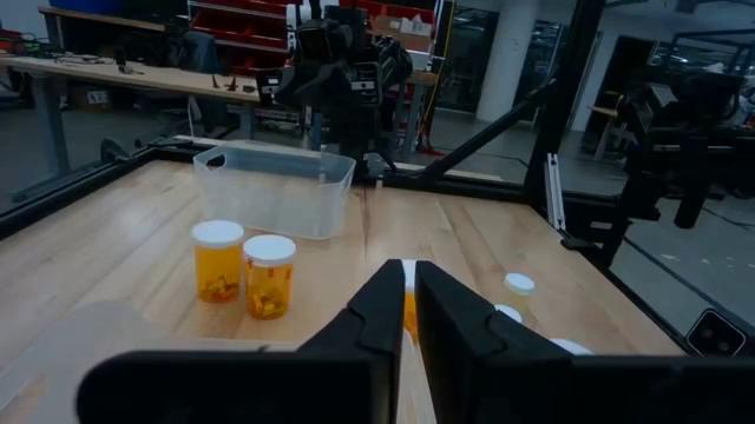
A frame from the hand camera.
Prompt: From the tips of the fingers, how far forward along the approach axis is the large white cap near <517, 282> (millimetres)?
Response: 221 millimetres

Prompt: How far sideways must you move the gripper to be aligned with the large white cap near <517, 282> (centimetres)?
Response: Right: 11.8 centimetres

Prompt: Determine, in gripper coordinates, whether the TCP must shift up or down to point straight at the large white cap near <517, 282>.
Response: Down

